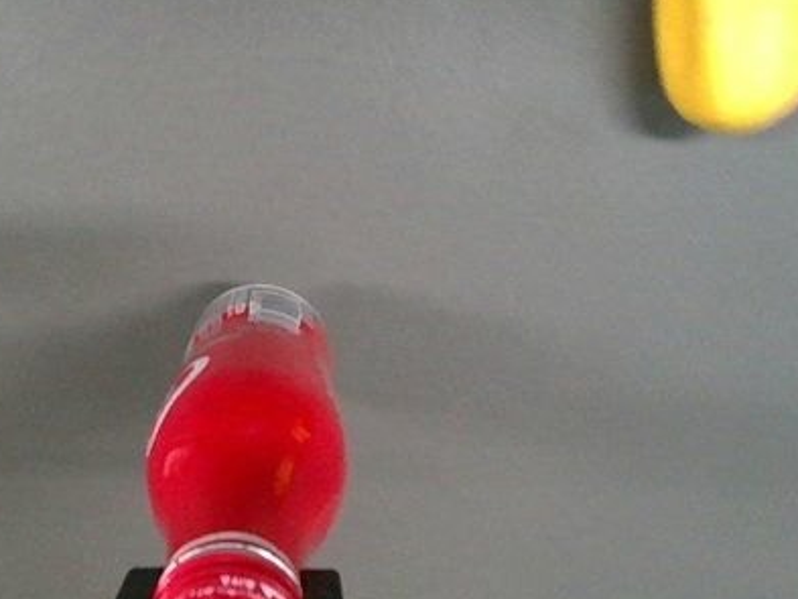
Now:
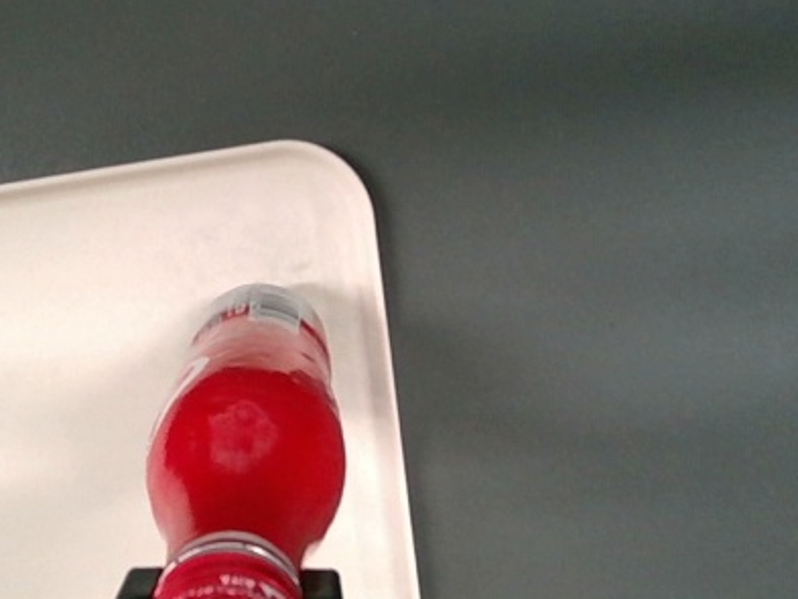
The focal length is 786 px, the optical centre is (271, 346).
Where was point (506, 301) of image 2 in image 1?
out of view
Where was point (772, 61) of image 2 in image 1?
out of view
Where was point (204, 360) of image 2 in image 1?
moved
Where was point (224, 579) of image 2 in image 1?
moved
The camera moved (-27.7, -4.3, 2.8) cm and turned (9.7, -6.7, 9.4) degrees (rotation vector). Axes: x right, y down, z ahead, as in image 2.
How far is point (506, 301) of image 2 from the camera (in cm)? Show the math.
Same point in image 1: out of view, so can't triangulate
Depth by eye ≈ 31.9 cm
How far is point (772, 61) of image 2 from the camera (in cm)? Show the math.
Same point in image 1: out of view, so can't triangulate
Depth by eye ≈ 29.8 cm
